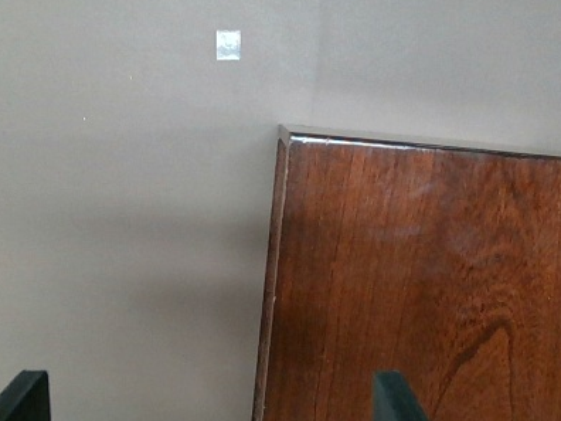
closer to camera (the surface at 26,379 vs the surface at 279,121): The surface at 26,379
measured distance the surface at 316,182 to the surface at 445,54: 280 mm
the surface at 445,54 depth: 561 mm
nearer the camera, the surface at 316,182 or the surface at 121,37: The surface at 316,182
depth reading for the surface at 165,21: 540 mm
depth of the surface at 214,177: 572 mm
